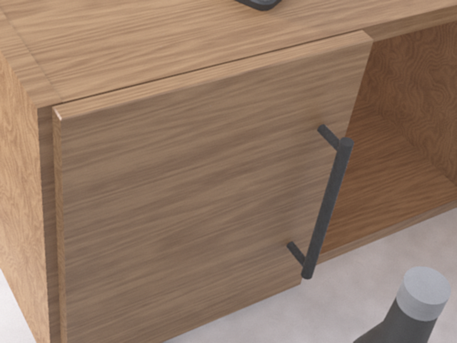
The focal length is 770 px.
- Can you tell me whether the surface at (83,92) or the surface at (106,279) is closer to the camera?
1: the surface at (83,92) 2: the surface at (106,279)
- 1
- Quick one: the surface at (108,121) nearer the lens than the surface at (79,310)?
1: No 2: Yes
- 2
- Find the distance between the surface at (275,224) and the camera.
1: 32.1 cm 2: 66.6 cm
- 2
